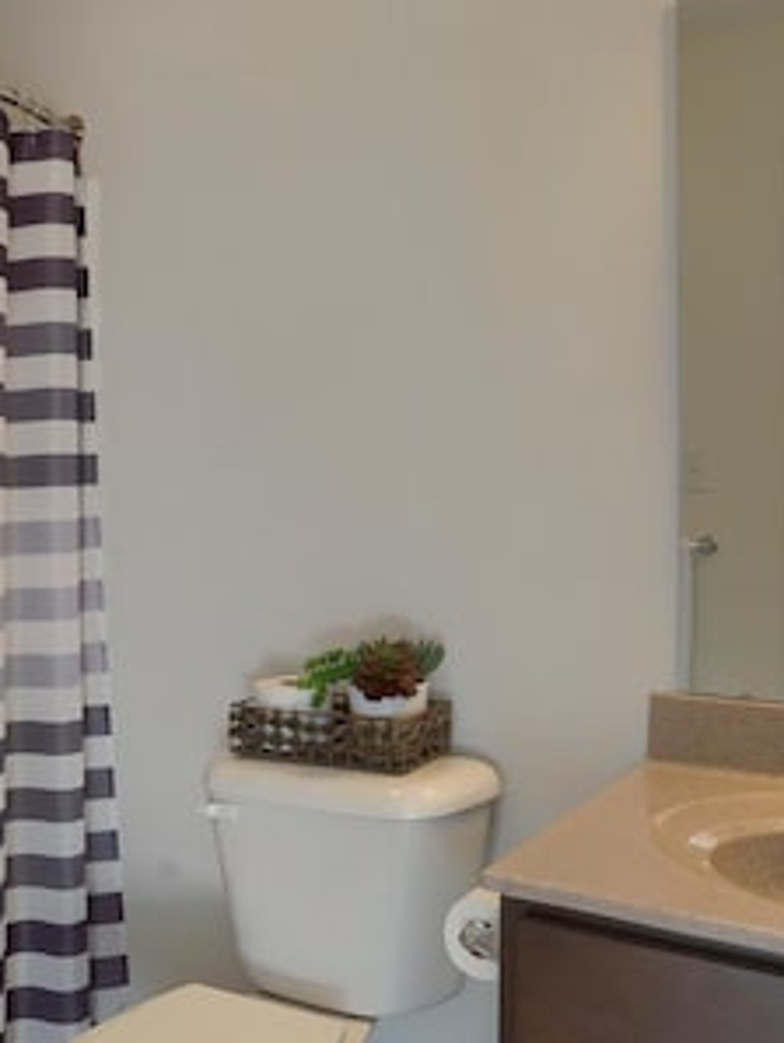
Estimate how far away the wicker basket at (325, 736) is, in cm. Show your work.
Endpoints: (225, 737), (452, 736)
Physical span ≈ 35.0 cm
Span in the image = √((452 - 225)² + (737 - 736)²) = 227 px
Focal length ≈ 1140 px
Depth = focal length × physical span / span in the image = 1140 × 35.0 / 227 = 175.8 cm
